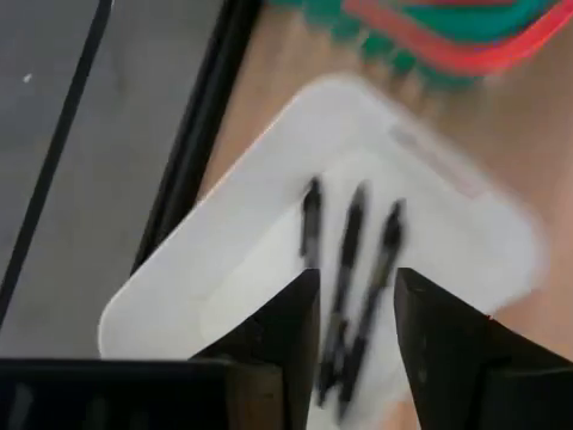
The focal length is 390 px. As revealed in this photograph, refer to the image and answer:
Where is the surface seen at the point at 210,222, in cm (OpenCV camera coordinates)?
(-4.3, 0.5, 22.7)

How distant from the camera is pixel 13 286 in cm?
153.5

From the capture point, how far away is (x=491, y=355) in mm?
57

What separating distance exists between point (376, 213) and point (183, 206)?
0.144 meters

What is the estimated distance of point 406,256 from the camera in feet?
0.764

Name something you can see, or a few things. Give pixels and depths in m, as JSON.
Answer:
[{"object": "pens", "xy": [346, 269], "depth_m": 0.243}]

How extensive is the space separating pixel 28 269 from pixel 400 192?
5.344 ft

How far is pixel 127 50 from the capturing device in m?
1.463

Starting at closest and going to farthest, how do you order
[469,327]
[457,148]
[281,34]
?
[469,327], [457,148], [281,34]

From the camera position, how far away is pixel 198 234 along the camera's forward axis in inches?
8.95

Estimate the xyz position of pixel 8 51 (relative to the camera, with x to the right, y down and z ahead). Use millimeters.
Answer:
(-1182, -698, 1779)

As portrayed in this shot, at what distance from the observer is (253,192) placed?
0.777ft

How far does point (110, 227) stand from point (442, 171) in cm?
133.9

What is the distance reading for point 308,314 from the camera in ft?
0.248

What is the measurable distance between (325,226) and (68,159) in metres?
1.515

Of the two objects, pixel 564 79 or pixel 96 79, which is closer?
pixel 564 79

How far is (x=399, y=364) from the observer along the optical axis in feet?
0.739

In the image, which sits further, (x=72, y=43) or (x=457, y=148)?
(x=72, y=43)
